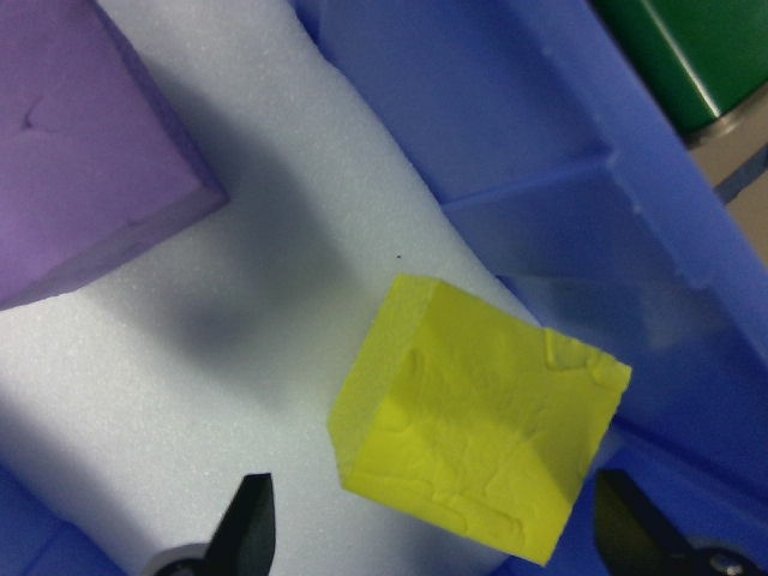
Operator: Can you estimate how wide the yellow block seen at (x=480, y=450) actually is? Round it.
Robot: About 8 centimeters.
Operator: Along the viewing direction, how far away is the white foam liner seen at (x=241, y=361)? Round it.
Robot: About 19 centimeters.
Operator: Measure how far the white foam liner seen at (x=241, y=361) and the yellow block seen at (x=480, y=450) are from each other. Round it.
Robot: About 9 centimeters.
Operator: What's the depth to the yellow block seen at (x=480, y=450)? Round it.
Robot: About 14 centimeters.
